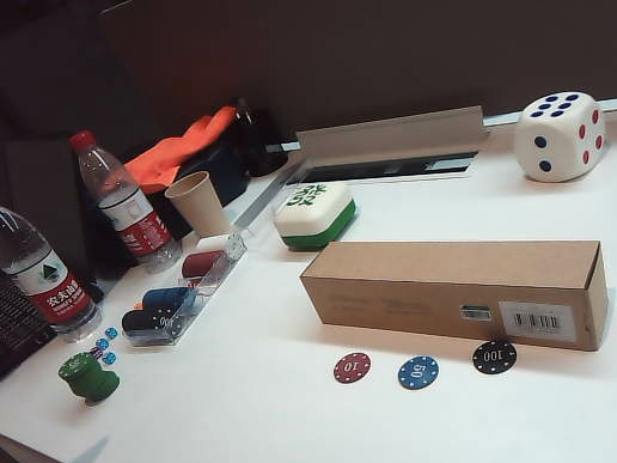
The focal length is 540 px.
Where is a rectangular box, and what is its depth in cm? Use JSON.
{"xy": [459, 291], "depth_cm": 48.0}
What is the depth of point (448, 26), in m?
0.778
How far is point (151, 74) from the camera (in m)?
1.114
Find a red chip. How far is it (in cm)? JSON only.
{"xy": [353, 367], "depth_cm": 53.6}
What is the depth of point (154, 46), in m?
1.057
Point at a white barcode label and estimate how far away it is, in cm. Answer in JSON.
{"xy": [533, 321], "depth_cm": 46.0}
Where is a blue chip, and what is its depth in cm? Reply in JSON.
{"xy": [420, 372], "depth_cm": 49.7}
